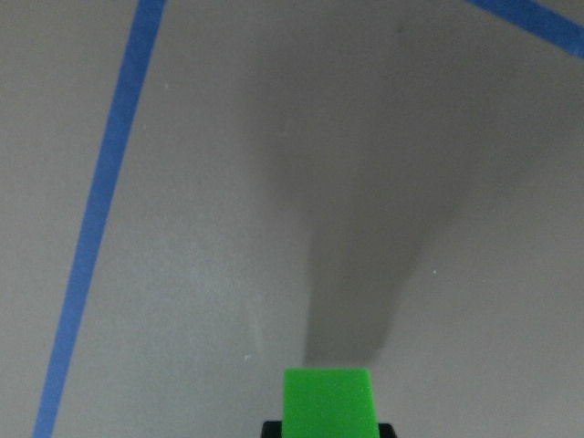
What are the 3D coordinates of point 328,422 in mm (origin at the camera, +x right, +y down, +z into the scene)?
(11, 68, 139)

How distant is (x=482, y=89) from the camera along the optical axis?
0.173 meters

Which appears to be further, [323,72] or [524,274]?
[524,274]

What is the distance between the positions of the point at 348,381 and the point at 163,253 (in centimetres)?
10.0

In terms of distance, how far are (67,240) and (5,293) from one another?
44mm

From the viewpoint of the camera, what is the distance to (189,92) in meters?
0.172

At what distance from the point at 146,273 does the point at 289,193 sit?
0.255 ft

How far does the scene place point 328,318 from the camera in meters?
0.208

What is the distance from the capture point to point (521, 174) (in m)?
0.185

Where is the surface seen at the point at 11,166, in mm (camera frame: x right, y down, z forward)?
(-121, -22, 181)

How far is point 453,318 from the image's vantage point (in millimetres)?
209

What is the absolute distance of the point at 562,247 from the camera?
0.197m

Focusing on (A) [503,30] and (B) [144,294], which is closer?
(A) [503,30]

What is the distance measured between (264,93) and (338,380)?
0.115 metres

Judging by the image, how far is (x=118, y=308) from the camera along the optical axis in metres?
0.205

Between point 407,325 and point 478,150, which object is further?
point 407,325

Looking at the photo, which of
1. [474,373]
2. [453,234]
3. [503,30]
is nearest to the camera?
[503,30]

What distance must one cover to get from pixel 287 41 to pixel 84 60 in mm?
81

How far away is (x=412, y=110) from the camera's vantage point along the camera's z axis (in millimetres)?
176

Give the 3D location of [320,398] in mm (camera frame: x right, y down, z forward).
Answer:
(10, 62, 146)

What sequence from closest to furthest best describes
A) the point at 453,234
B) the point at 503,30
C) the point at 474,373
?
the point at 503,30 < the point at 453,234 < the point at 474,373

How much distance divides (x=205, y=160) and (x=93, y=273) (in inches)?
3.06

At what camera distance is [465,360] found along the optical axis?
21.7 centimetres
